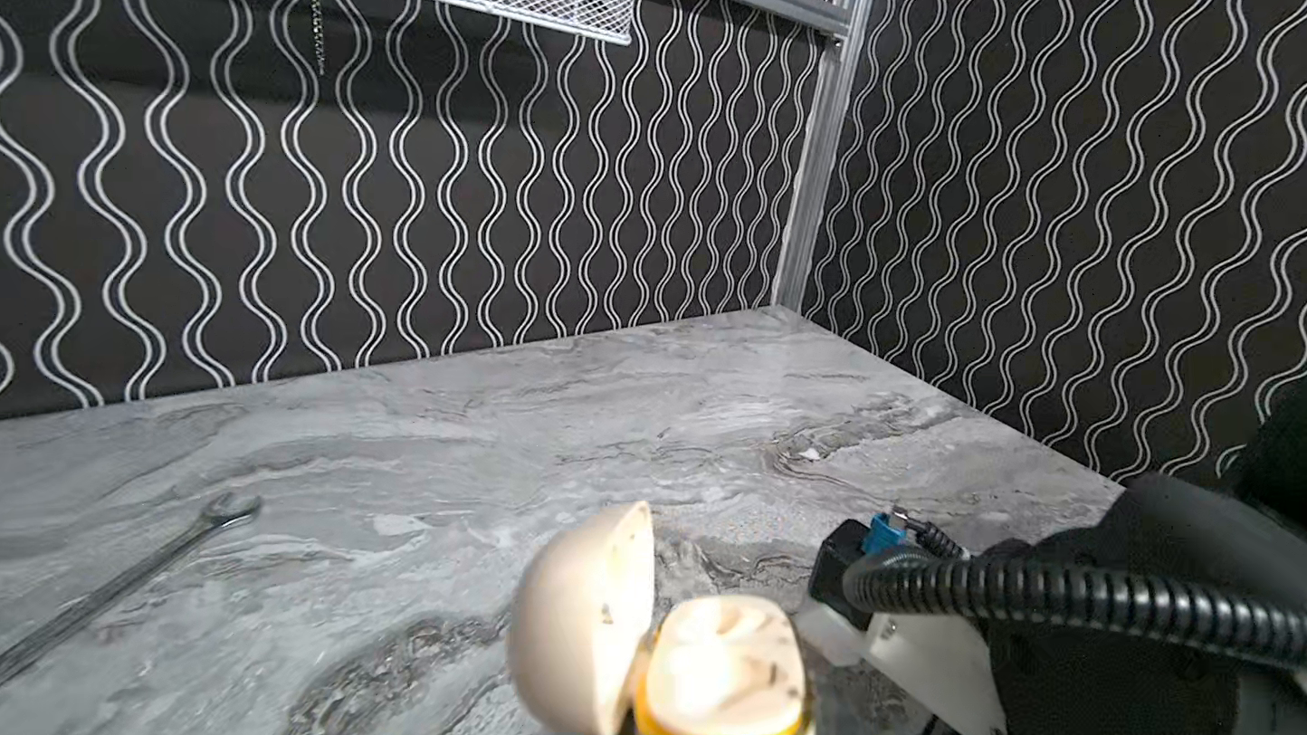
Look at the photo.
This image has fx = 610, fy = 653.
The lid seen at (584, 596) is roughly 0.7 in across.
